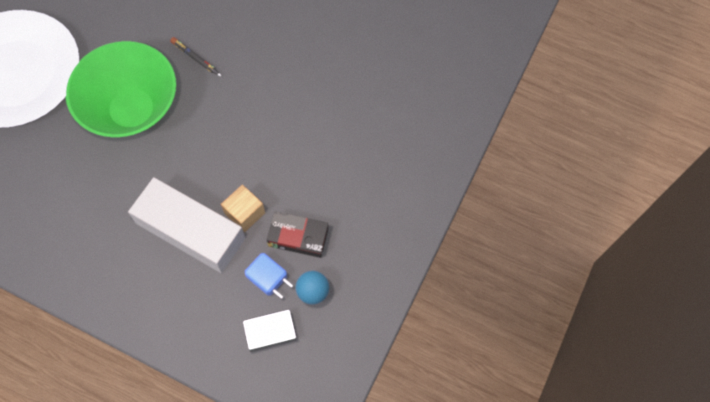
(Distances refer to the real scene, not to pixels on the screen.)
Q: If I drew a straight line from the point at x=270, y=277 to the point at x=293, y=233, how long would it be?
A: About 65 millimeters.
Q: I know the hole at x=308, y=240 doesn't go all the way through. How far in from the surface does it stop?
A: About 4 millimeters.
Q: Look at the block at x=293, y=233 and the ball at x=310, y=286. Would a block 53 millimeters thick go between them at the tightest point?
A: No.
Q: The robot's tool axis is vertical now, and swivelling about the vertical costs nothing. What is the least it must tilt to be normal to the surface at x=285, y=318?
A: About 0°.
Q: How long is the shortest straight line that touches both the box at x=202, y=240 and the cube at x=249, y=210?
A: About 6 millimeters.
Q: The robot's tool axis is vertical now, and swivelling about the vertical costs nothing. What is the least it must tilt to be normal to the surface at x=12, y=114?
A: About 24°.
